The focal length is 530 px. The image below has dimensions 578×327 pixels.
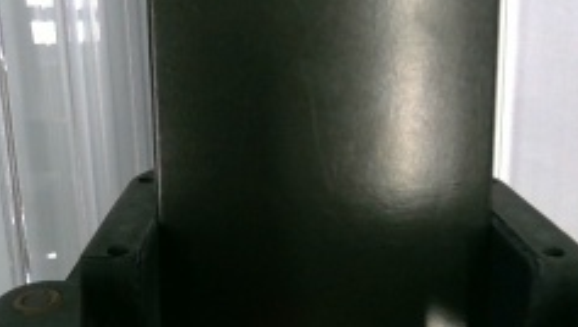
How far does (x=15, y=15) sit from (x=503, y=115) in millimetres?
174

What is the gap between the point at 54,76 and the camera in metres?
0.167

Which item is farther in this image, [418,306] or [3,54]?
[3,54]

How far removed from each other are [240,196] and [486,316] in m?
0.043

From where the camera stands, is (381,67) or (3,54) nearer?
(381,67)

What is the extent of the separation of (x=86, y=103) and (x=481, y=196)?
0.434ft

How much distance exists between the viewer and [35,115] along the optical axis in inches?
6.61

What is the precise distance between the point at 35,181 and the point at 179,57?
0.384 feet

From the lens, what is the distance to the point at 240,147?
7.9cm

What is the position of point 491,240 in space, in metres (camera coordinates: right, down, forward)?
(0.032, 0.012, 0.084)

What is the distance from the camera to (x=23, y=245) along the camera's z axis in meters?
0.173

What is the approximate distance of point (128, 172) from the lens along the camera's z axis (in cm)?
17.7

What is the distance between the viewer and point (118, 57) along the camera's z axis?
171mm

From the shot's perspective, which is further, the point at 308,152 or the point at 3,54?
the point at 3,54

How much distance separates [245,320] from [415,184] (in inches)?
1.33

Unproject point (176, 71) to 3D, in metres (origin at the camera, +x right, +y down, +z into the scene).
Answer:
(-0.017, -0.014, 0.078)

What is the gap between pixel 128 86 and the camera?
0.567ft

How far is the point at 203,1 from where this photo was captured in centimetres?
7.7

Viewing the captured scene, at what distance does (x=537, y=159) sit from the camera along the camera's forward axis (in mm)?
210

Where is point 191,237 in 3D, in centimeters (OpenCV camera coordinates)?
(-1.5, 1.1, 8.1)
